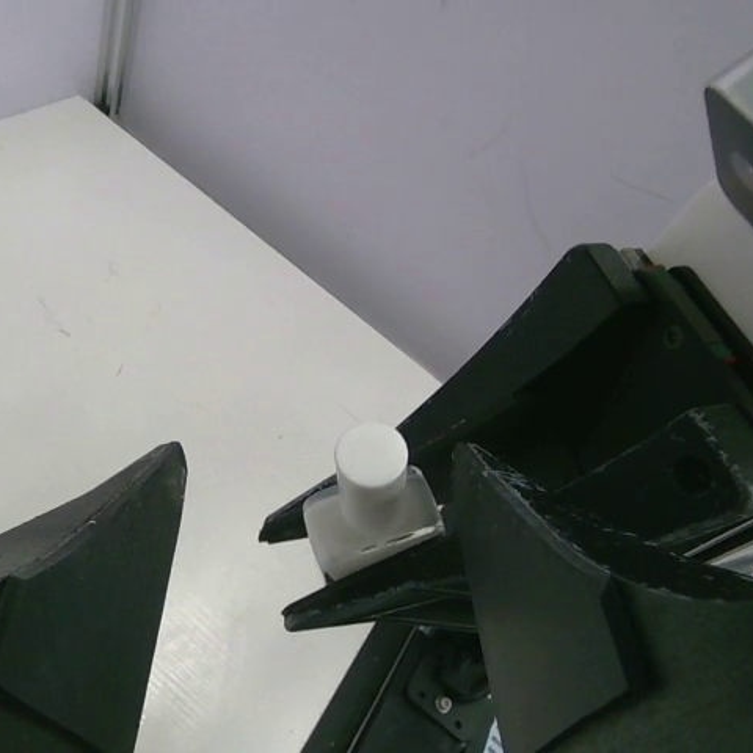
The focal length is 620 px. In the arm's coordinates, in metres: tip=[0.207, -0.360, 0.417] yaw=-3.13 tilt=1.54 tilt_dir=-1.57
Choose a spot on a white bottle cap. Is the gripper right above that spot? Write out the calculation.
White bottle cap: pixel (372, 451)
Spot straight below the gripper: (316, 457)
Error right in the image ~ 0.010 m
Error up in the image ~ -0.002 m
Image right, in the arm's axes = (cos(yaw), sin(yaw)) = (cos(-3.13), sin(-3.13)) = (-1.000, -0.012)
Image up, in the arm's axes = (-sin(yaw), cos(yaw)) = (0.012, -1.000)
Move = error right * image right + error up * image up = 0.010 * (-1.000, -0.012) + (-0.002) * (0.012, -1.000) = (-0.010, 0.002) m
Goal = tip + move = (0.207, -0.360) + (-0.010, 0.002) = (0.197, -0.358) m
Distance to move = sqrt((-0.010)**2 + 0.002**2) = 0.010 m
Lined up (within 0.02 m)? 0.010 < 0.02, so yes
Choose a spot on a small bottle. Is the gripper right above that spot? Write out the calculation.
Small bottle: pixel (378, 510)
Spot straight below the gripper: (316, 457)
Error right in the image ~ 0.018 m
Error up in the image ~ -0.009 m
Image right, in the arm's axes = (cos(yaw), sin(yaw)) = (cos(-3.13), sin(-3.13)) = (-1.000, -0.012)
Image up, in the arm's axes = (-sin(yaw), cos(yaw)) = (0.012, -1.000)
Move = error right * image right + error up * image up = 0.018 * (-1.000, -0.012) + (-0.009) * (0.012, -1.000) = (-0.018, 0.009) m
Goal = tip + move = (0.207, -0.360) + (-0.018, 0.009) = (0.189, -0.351) m
Distance to move = sqrt((-0.018)**2 + 0.009**2) = 0.02012 m
Lined up (within 0.02 m)? 0.02012 >= 0.02, so no
